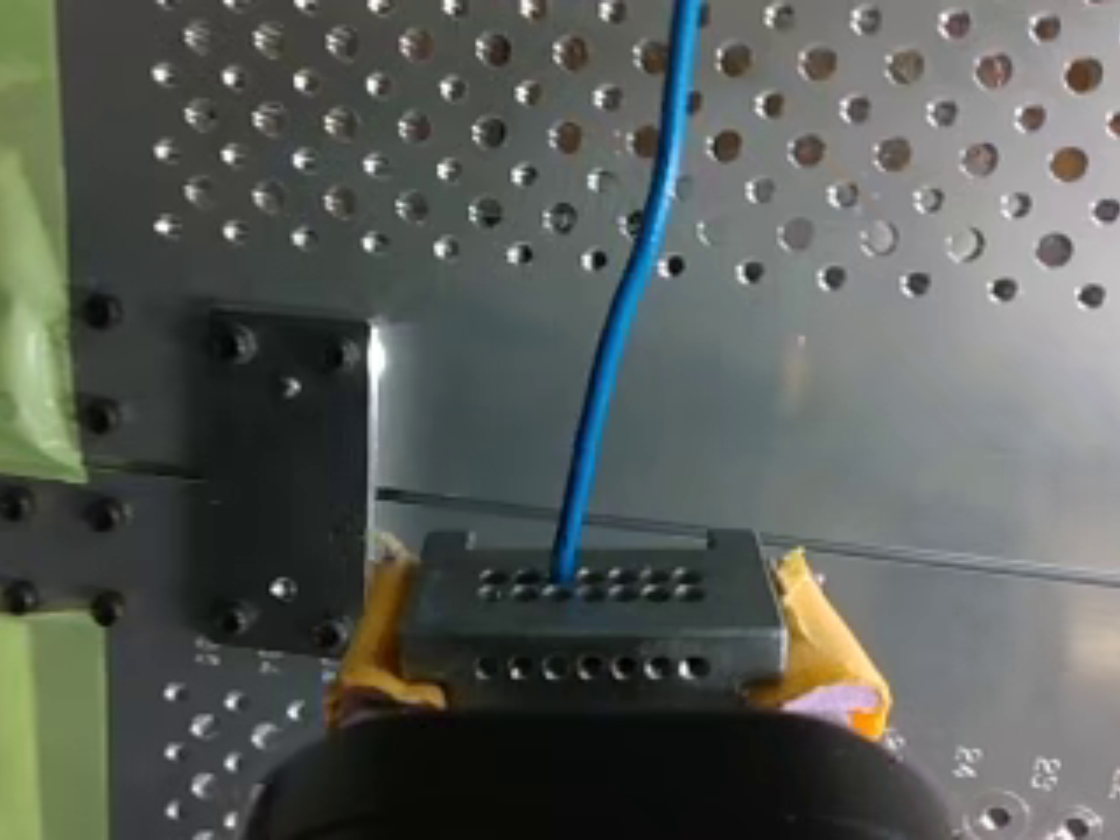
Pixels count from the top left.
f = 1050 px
Operator: Please tell me how long the small bracket plate at pixel (285, 411) is. (Unit: inches) Answer in a sentence.
Robot: Physically, the small bracket plate at pixel (285, 411) is about 3.8 inches in length.
Operator: What is the distance between the camera and the small bracket plate at pixel (285, 411)? (Unit: inches) Answer in a sentence.
Robot: The distance from the camera to the small bracket plate at pixel (285, 411) comes out to 11.5 inches.
